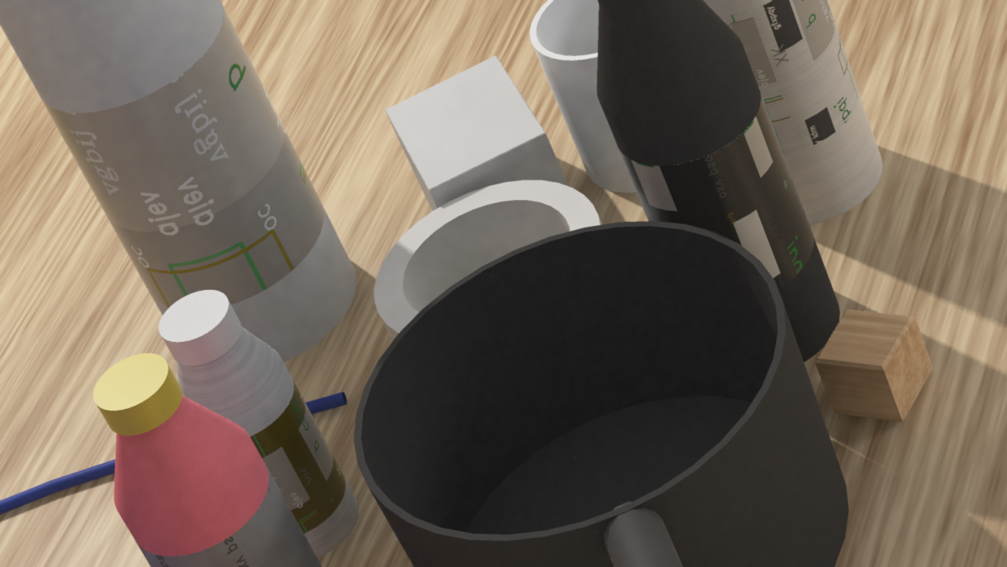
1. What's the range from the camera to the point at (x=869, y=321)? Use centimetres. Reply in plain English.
I'd estimate 115.3 cm.
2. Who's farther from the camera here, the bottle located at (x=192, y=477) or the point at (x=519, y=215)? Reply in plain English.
Looks like the point at (x=519, y=215).
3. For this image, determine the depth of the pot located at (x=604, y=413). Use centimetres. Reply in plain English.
Close to 120.7 cm.
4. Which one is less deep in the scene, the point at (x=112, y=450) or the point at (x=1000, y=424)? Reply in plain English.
Should be the point at (x=1000, y=424).
